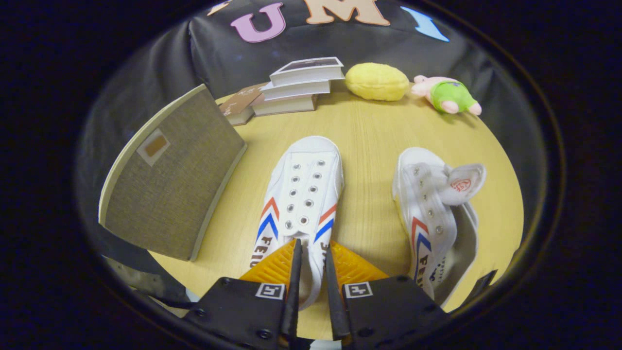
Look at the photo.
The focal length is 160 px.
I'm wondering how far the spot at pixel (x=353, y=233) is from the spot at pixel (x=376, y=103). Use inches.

Roughly 13.8 inches.

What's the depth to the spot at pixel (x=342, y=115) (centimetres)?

Its depth is about 31.6 centimetres.

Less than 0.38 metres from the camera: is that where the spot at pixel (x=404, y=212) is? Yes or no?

Yes

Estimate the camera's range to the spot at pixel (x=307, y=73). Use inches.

That's 10.7 inches.

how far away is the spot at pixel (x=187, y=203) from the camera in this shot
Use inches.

The spot at pixel (x=187, y=203) sits about 6.8 inches away.

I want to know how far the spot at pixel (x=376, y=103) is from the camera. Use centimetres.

Approximately 33.3 centimetres.

